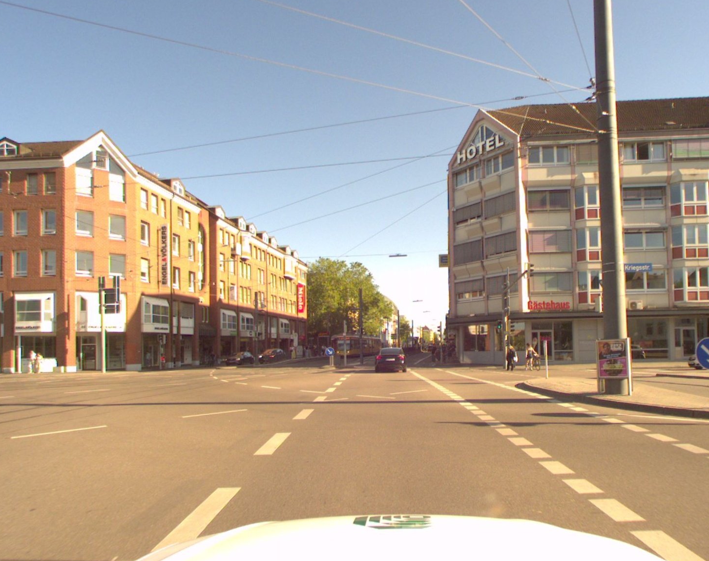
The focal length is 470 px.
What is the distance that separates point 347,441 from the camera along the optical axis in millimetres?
7036

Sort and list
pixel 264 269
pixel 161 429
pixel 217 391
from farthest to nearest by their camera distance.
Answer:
pixel 264 269 → pixel 217 391 → pixel 161 429

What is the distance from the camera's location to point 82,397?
17.3 m

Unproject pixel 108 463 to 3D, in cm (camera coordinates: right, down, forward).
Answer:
(-326, 242, 633)

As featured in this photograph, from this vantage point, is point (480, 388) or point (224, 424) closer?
point (224, 424)

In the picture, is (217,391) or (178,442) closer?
(178,442)

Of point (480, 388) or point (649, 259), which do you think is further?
point (649, 259)

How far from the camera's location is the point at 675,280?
37558 millimetres

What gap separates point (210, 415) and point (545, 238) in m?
29.5

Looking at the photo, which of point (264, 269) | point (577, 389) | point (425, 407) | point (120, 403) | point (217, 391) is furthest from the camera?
point (264, 269)

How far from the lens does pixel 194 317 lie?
51495mm

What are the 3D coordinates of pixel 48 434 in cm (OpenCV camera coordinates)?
(-564, 284, 893)

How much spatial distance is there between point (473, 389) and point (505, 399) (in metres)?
3.09

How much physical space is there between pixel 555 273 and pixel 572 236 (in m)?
2.93

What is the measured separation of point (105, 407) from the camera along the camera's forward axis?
44.0ft

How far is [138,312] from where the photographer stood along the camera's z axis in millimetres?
42375

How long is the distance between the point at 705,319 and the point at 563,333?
10.7 meters

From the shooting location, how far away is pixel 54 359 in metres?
46.6

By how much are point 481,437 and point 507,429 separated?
31.3 inches

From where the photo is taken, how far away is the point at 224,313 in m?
57.7

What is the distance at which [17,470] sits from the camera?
20.2 feet

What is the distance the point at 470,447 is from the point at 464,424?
194 cm

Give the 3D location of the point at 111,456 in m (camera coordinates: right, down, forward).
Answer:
(-3.39, 2.46, 6.68)
